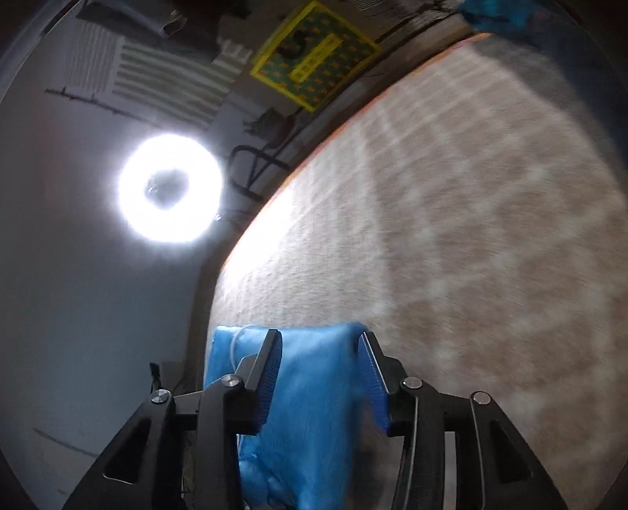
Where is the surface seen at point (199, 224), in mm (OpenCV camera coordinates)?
(-331, -139, 625)

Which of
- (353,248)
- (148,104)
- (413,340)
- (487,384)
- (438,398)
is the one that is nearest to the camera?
(438,398)

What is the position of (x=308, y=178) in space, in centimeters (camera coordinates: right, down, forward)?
(-1.1, -13.3, 32.4)

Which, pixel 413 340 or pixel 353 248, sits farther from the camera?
pixel 353 248

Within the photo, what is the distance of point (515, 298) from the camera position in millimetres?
89

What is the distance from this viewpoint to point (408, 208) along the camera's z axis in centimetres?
16.5

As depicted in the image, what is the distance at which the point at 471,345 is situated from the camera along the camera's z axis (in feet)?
0.33

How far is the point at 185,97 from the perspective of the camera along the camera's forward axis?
2.109 ft

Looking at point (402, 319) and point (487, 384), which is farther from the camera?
point (402, 319)

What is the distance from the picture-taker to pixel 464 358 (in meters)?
0.10

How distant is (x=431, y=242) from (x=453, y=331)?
0.06 metres

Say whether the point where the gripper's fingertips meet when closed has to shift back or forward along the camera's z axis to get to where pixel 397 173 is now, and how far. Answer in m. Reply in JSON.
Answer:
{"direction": "forward", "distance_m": 0.055}

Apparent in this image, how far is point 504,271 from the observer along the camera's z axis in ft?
0.32

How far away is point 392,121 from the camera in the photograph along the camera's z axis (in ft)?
0.69

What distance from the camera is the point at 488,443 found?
1.65 inches

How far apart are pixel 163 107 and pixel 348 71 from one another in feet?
2.37

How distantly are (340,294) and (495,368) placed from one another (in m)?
0.13

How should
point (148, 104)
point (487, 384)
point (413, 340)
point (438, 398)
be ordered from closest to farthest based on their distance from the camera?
point (438, 398) < point (487, 384) < point (413, 340) < point (148, 104)

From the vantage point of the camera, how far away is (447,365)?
0.355 feet

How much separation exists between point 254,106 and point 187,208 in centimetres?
53.7

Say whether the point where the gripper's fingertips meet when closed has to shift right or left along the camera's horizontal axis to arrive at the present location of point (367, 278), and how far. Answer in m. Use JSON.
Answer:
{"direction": "right", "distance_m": 0.037}

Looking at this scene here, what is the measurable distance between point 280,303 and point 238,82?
90.0cm

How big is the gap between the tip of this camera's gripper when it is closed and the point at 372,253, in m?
0.08

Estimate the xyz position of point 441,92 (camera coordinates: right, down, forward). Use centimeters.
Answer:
(12.1, -17.4, 16.2)

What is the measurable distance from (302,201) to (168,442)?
0.994 feet

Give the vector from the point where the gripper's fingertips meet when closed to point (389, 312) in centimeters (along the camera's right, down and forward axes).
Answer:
(4.7, -1.1, 2.2)

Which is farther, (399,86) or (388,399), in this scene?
(399,86)
